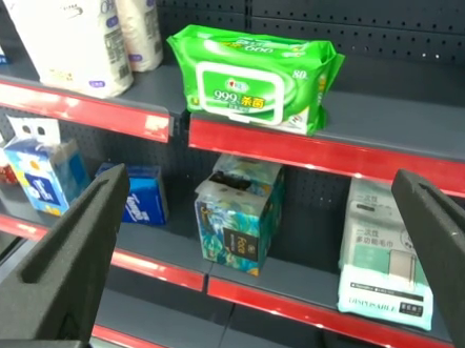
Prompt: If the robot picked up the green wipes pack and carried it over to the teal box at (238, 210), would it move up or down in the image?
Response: Down

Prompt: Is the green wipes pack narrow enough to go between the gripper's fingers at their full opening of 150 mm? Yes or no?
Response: Yes

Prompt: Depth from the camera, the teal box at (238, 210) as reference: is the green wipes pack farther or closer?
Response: Closer

